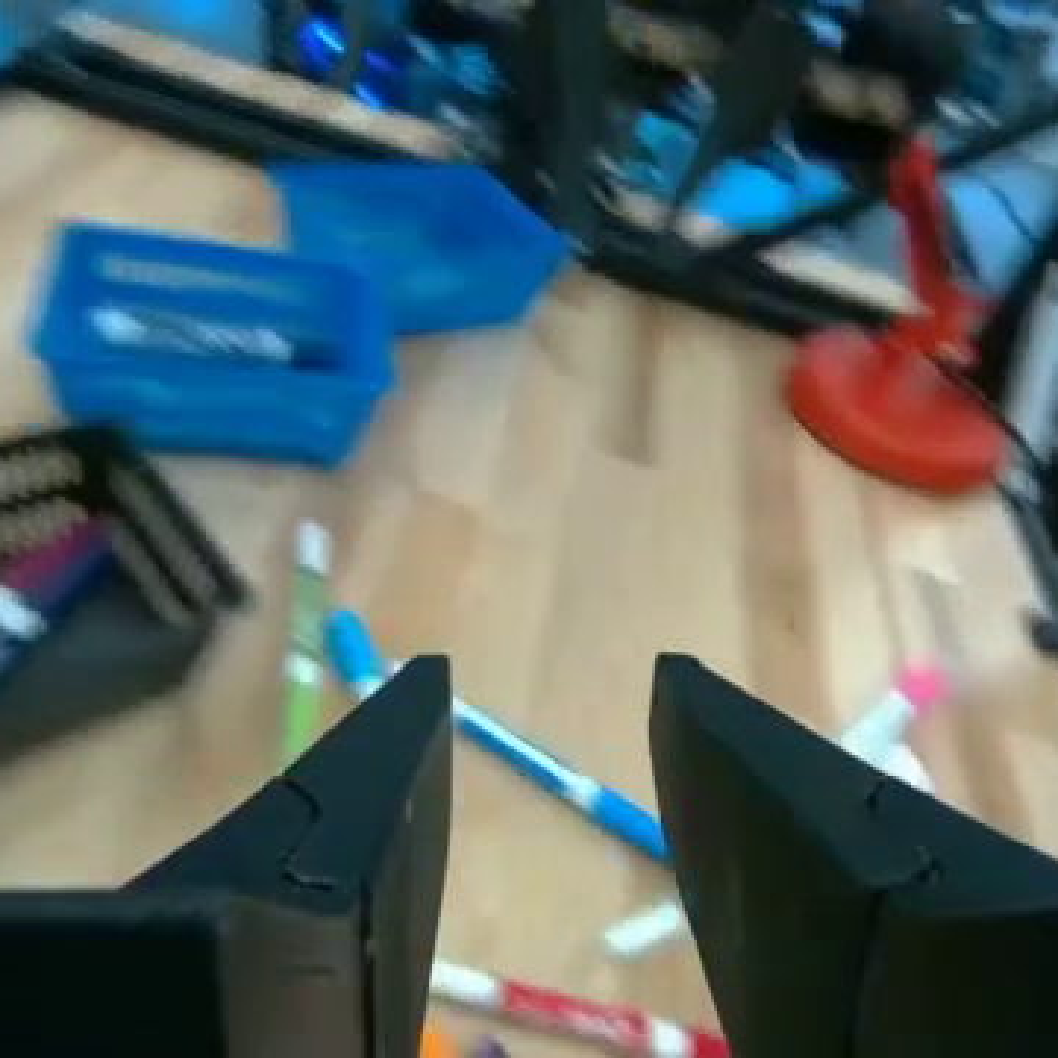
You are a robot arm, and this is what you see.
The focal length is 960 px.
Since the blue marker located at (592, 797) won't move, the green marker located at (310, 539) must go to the right in the image to meet it.
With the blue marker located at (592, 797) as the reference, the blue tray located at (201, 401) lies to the left in the picture.
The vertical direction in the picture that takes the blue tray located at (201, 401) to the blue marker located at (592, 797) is down.
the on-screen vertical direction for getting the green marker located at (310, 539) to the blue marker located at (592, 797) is down
